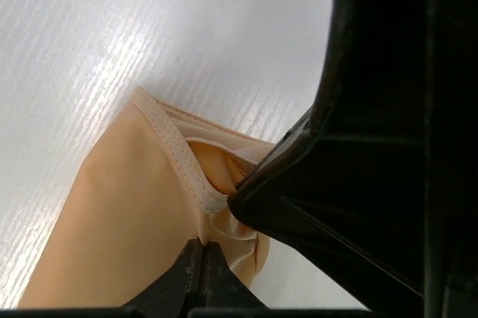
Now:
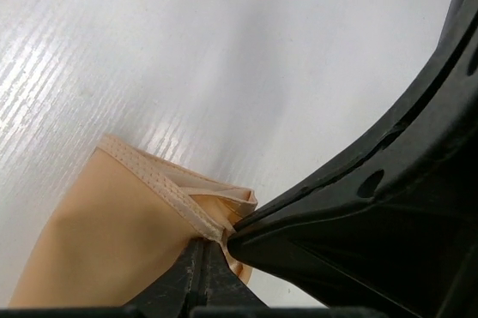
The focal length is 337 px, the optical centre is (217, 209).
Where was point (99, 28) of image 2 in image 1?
out of view
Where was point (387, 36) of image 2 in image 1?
out of view
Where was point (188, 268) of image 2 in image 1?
on the gripper
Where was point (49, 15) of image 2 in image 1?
out of view
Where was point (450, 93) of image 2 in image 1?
moved
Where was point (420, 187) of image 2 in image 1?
moved
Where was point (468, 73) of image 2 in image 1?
moved
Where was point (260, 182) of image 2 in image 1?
hidden
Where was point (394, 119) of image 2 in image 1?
moved
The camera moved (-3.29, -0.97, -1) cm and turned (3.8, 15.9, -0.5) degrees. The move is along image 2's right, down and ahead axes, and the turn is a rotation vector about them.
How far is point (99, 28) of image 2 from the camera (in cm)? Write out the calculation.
Same point in image 1: out of view, so can't triangulate
Estimated depth: about 15.2 cm
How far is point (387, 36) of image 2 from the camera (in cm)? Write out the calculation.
Same point in image 1: out of view, so can't triangulate
Estimated depth: about 28.2 cm
